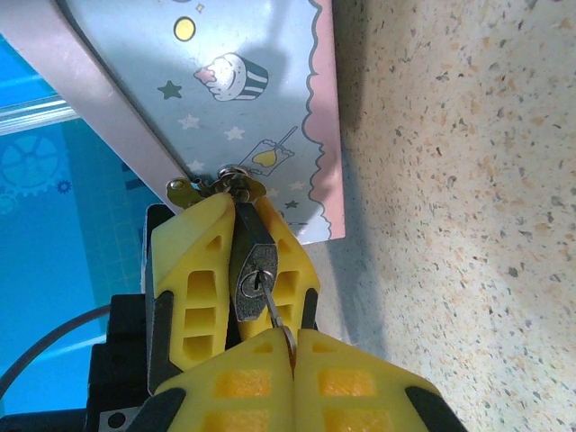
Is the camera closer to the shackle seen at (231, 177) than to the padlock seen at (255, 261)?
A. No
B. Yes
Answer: A
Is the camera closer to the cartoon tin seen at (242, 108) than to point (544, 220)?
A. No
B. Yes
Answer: A
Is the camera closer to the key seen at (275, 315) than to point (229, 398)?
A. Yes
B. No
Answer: B
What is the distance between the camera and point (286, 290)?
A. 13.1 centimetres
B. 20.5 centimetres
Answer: A
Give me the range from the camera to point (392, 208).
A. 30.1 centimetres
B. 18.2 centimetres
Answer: B
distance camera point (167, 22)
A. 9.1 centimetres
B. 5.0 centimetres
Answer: A
